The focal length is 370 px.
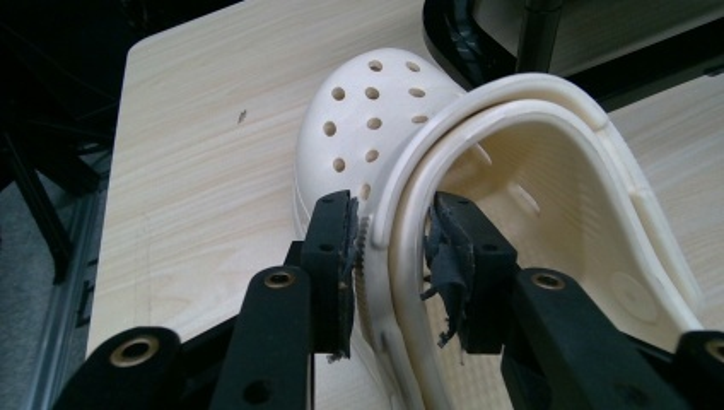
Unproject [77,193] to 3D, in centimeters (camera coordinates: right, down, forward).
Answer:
(-94.8, -3.8, 122.4)

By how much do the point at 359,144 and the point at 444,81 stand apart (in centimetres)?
5.5

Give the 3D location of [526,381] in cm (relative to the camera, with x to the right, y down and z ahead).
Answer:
(3.0, 3.3, 6.8)

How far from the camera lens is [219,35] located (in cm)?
39.0

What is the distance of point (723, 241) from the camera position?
0.168 metres

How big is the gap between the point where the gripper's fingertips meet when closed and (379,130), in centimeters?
5.8

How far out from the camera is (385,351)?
0.084 metres

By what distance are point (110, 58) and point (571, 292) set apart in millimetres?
1521

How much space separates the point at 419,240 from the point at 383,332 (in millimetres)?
23

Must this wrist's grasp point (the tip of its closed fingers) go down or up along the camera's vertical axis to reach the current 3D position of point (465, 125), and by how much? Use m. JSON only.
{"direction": "up", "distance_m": 0.026}

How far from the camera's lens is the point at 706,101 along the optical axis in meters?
0.215

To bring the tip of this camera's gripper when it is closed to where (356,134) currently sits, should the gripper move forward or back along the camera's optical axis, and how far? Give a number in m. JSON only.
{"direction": "forward", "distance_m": 0.045}

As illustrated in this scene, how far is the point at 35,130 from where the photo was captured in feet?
3.519

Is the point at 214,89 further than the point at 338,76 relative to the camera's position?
Yes

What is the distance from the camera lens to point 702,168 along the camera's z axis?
0.627 ft

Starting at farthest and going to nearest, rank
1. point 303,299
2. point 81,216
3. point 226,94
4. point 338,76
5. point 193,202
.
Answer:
point 81,216, point 226,94, point 193,202, point 338,76, point 303,299

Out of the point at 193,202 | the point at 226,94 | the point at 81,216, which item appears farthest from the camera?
the point at 81,216

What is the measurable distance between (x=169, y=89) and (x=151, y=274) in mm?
200

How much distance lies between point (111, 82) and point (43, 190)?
0.426 meters

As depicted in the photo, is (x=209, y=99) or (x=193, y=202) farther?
(x=209, y=99)

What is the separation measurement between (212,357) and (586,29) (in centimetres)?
32.7

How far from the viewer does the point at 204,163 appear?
0.274 meters

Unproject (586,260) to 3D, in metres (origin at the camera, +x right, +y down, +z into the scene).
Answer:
(0.072, 0.018, 0.118)

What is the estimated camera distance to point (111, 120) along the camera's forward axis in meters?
1.295

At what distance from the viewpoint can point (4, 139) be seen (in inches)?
38.10

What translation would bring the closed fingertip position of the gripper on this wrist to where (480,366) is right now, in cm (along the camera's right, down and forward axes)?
(4.1, 6.2, 4.5)

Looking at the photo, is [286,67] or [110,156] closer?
[286,67]
